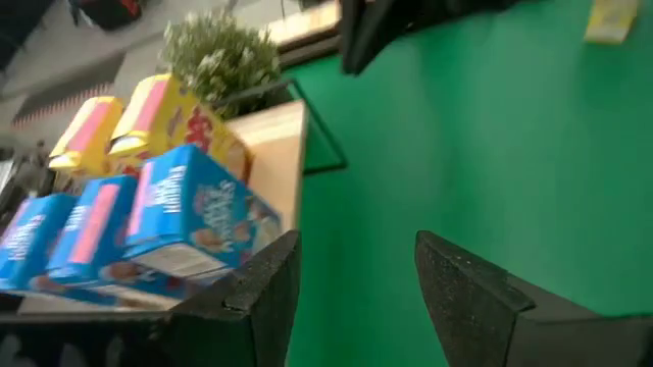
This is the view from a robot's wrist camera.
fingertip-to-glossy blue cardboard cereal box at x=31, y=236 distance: 10 in
